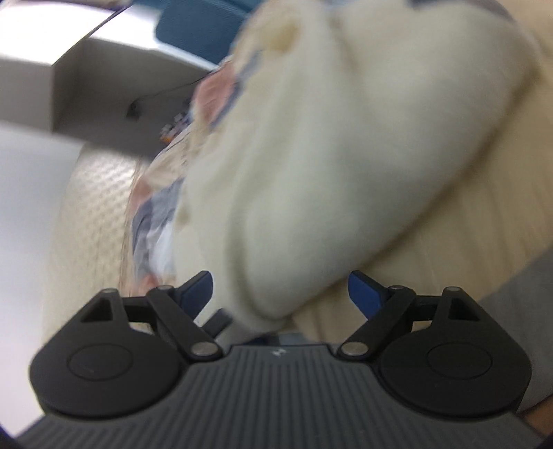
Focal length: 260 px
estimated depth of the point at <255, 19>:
51.3 cm
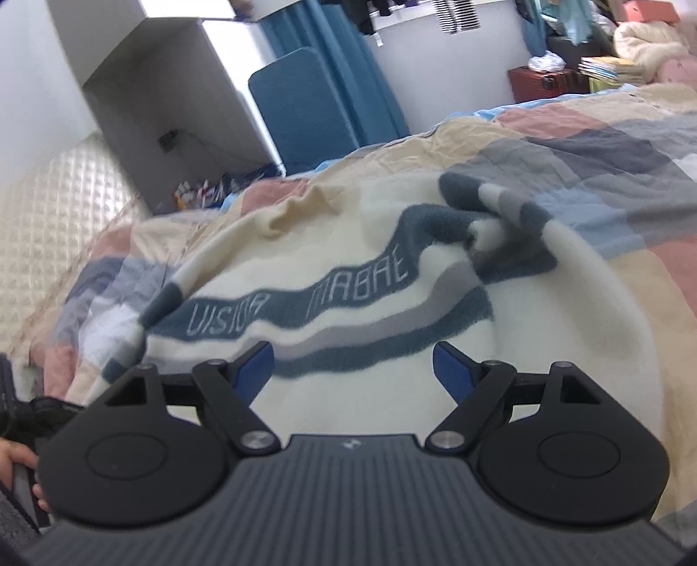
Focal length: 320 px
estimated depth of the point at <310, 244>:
48.3 cm
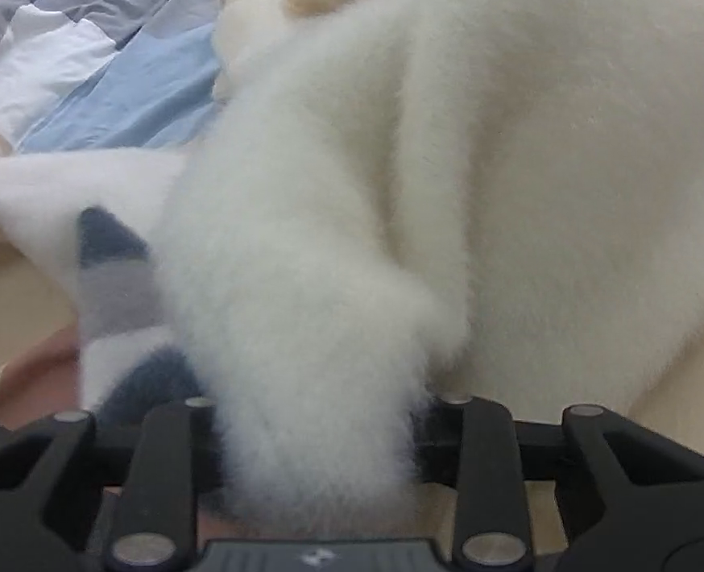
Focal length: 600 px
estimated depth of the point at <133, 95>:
46.0 cm
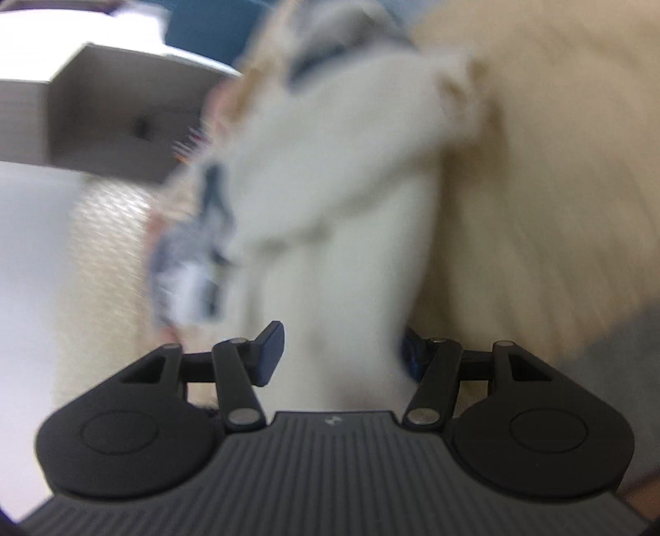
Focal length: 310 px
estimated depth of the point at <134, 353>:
85.6 cm
